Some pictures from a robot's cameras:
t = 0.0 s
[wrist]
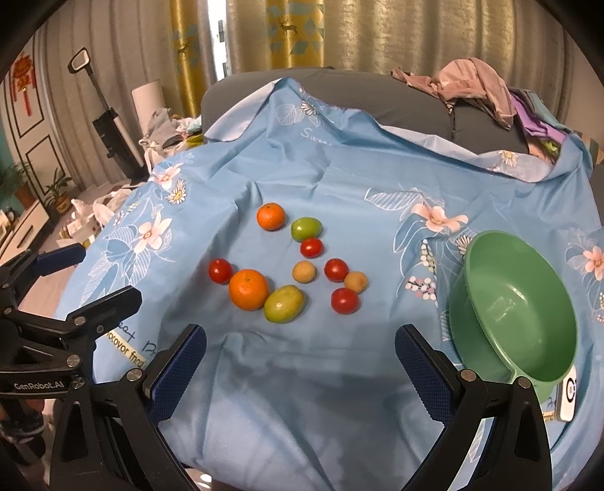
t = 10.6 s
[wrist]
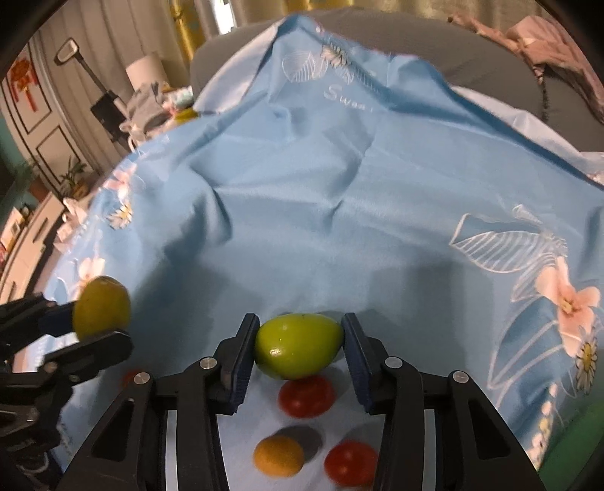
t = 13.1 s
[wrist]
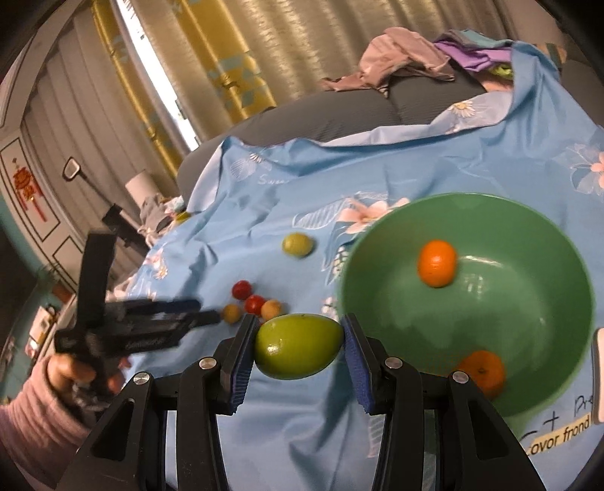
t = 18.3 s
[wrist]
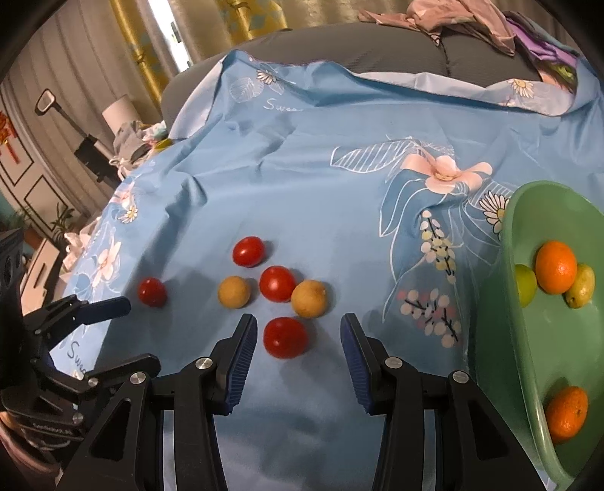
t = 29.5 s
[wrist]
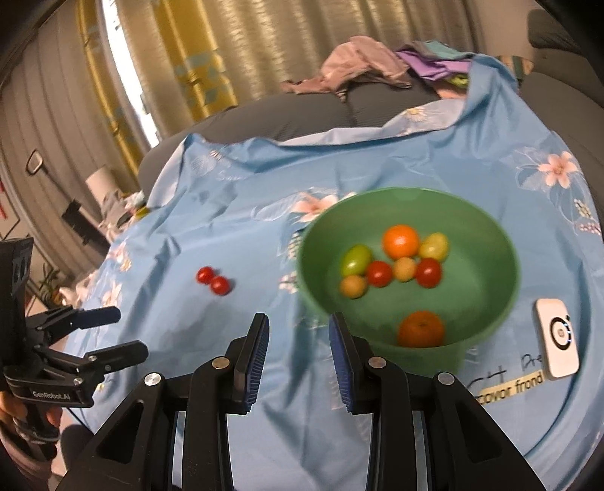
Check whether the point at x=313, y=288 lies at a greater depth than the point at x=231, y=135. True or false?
false
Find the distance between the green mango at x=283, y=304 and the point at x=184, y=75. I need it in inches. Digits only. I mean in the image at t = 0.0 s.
49.1
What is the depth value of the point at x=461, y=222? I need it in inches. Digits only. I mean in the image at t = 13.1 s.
7.5
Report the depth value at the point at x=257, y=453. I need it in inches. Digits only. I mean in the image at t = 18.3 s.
4.2
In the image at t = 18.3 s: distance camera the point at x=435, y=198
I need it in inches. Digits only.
6.1
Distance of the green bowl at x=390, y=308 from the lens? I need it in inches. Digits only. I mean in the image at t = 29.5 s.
8.7
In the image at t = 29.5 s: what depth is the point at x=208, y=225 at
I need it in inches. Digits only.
15.9
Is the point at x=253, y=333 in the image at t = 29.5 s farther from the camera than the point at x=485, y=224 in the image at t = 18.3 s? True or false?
false
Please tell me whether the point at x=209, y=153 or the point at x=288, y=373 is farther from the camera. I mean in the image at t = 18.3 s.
point at x=209, y=153
